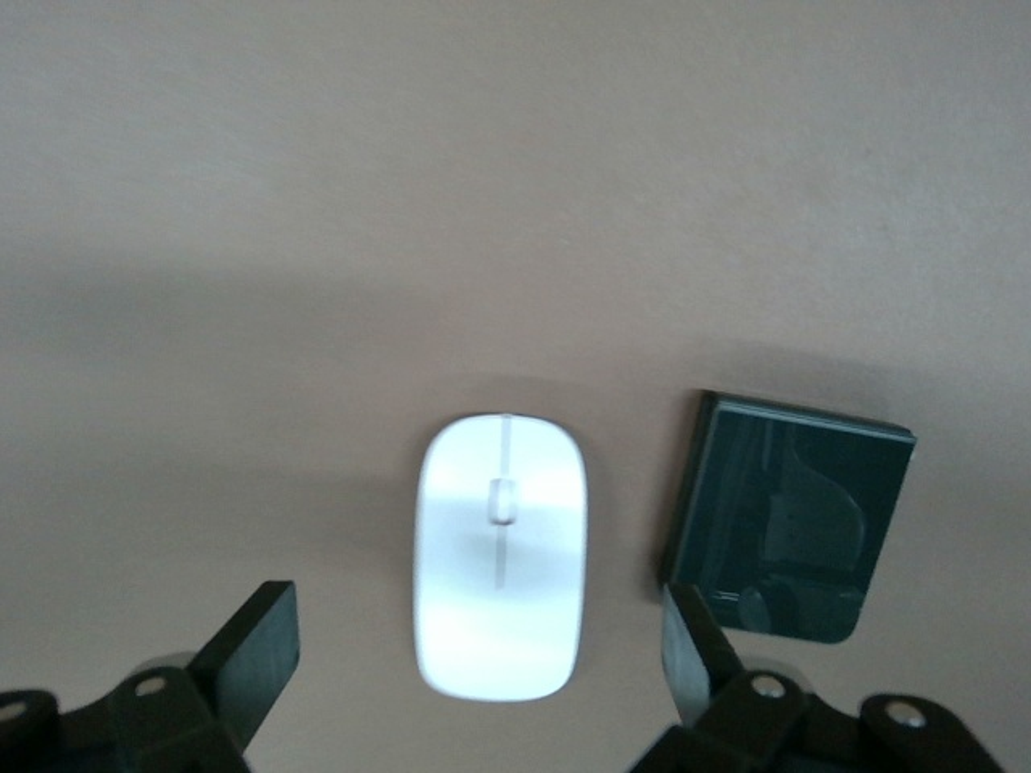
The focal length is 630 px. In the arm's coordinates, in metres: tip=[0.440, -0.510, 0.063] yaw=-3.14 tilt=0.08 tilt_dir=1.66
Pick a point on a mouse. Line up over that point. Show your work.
Mouse: at (503, 482)
Going straight down, the gripper lands at: (488, 557)
Offset right in the image ≈ 0.005 m
Offset up in the image ≈ 0.026 m
Image right, in the arm's axes = (cos(yaw), sin(yaw)) = (cos(-3.14), sin(-3.14)) = (-1.000, -0.002)
Image up, in the arm's axes = (-sin(yaw), cos(yaw)) = (0.002, -1.000)
Move = offset right × image right + offset up × image up = 0.005 × (-1.000, -0.002) + 0.026 × (0.002, -1.000) = (-0.005, -0.026) m
New position = tip + move = (0.440, -0.510) + (-0.005, -0.026) = (0.435, -0.536) m
Distance to move = √((-0.005)² + (-0.026)²) = 0.026 m
Lined up before moving (within 0.02 m)? 0.026 ≥ 0.02, so no
